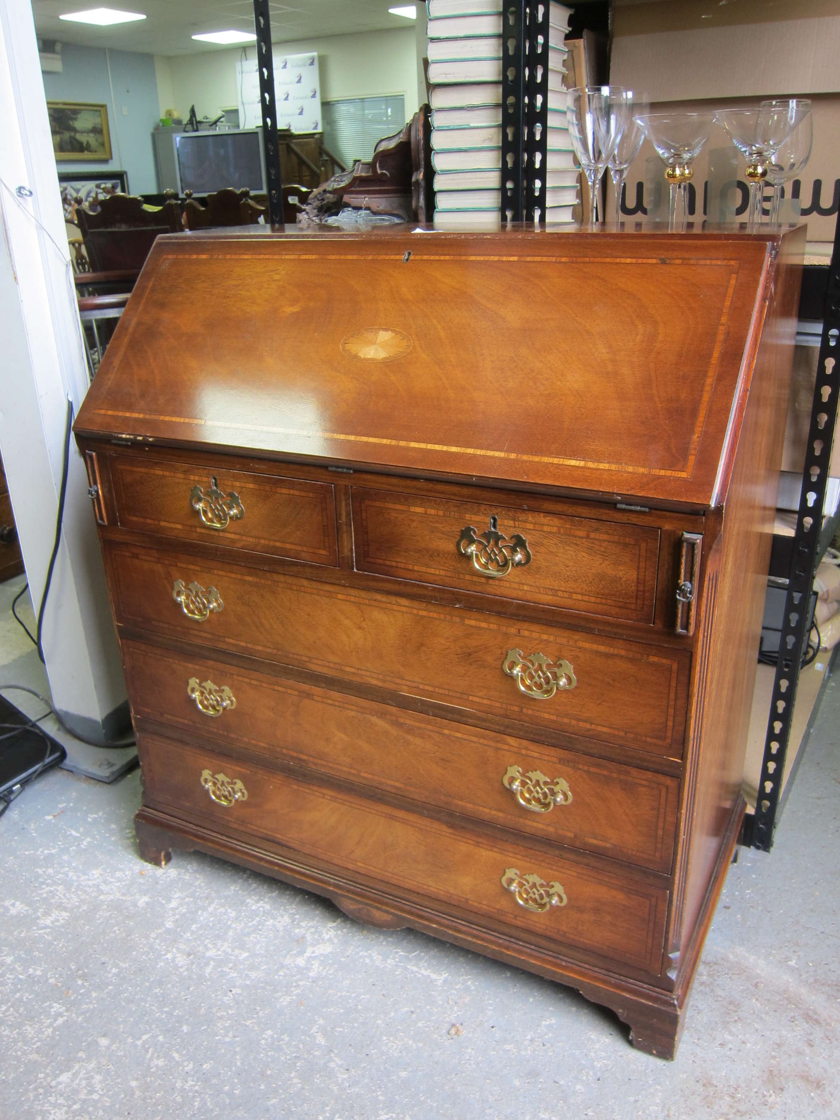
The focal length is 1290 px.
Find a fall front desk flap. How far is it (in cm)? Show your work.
Pixel: (452, 353)
Endpoints: (110, 347), (788, 331)
Apparent span = √((788 − 110)² + (347 − 331)²) = 678 px
True span ≈ 86.4 cm
Depth = focal length × true span ÷ apparent span = 1290 × 86.4 ÷ 678 = 164.4 cm
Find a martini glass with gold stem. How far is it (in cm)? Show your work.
Pixel: (761, 142)
Endpoints: (747, 229), (767, 106)
Apparent span = √((767 − 747)² + (229 − 106)²) = 125 px
True span ≈ 16.8 cm
Depth = focal length × true span ÷ apparent span = 1290 × 16.8 ÷ 125 = 173.4 cm
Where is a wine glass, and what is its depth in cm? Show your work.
Pixel: (596, 131)
Endpoints: (590, 229), (598, 85)
Apparent span = √((598 − 590)² + (229 − 85)²) = 144 px
True span ≈ 19.7 cm
Depth = focal length × true span ÷ apparent span = 1290 × 19.7 ÷ 144 = 176.5 cm
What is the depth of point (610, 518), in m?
1.495
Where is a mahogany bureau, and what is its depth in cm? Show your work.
Pixel: (456, 575)
Endpoints: (344, 239), (641, 1045)
Apparent span = √((641 − 344)² + (1045 − 239)²) = 859 px
True span ≈ 113.6 cm
Depth = focal length × true span ÷ apparent span = 1290 × 113.6 ÷ 859 = 170.6 cm
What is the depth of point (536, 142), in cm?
194.7
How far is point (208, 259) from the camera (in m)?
1.897
